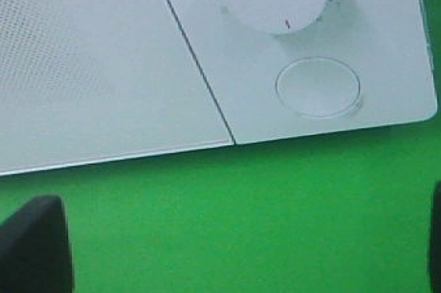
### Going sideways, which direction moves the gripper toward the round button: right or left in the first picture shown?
Right.

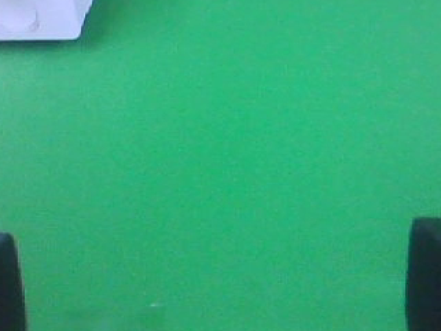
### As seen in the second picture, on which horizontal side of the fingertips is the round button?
Left.

